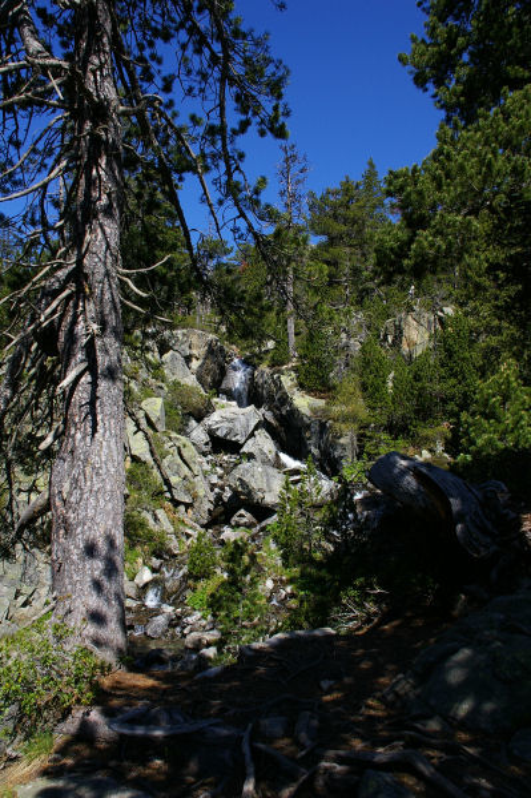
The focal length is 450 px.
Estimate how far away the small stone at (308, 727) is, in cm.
257.8
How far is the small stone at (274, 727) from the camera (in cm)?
260.9
